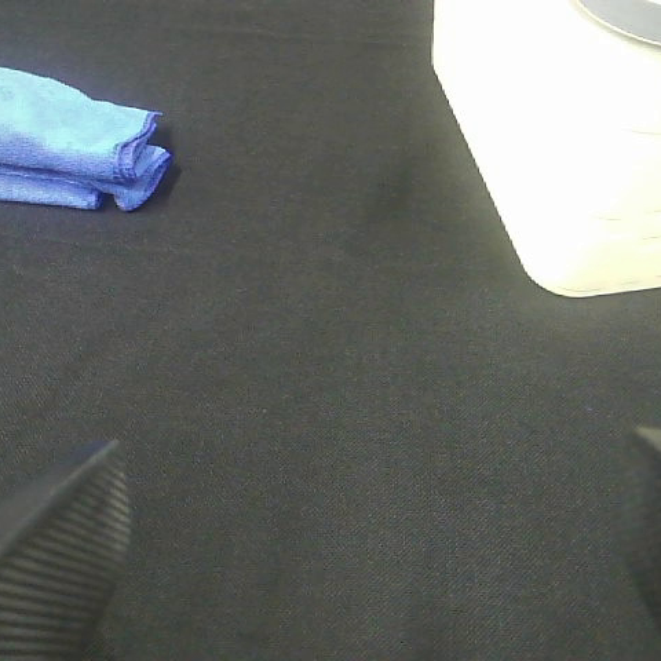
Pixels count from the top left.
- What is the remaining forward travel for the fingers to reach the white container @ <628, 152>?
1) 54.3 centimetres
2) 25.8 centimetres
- 2
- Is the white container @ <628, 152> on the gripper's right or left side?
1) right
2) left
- 1
